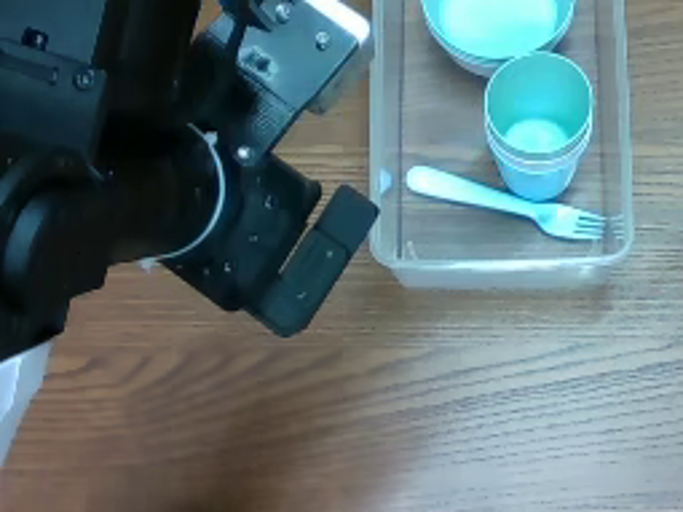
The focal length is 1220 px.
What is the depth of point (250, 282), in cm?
49.4
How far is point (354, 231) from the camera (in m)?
0.511
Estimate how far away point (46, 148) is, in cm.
33.4
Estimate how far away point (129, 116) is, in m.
0.449
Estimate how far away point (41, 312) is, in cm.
35.7
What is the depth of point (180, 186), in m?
0.445
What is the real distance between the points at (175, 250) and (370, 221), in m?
0.082
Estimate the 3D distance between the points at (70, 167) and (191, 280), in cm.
15.8
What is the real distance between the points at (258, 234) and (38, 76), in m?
0.136
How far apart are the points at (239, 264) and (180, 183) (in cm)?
6.1
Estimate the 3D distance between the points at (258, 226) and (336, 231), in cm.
3.5
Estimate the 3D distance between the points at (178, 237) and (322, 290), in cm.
7.4
